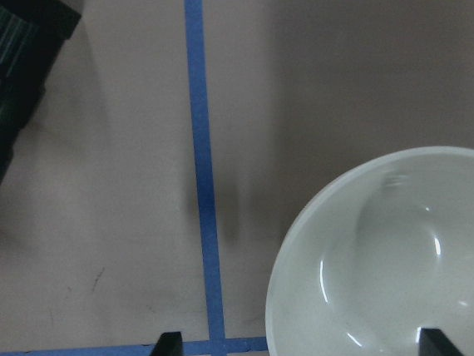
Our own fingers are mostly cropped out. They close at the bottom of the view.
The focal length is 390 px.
hand lateral shift for the bowl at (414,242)	Right by 7 cm
the bowl forward separation from the jaw tips along the gripper's axis	7 cm
